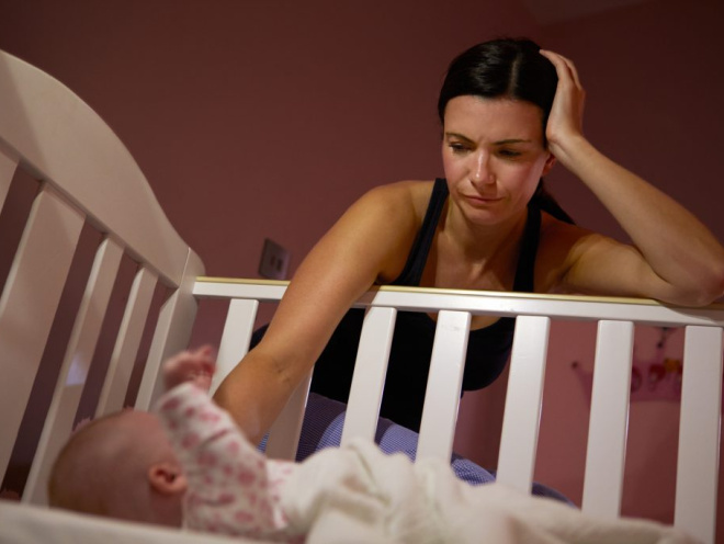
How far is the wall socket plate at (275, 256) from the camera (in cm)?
192.3
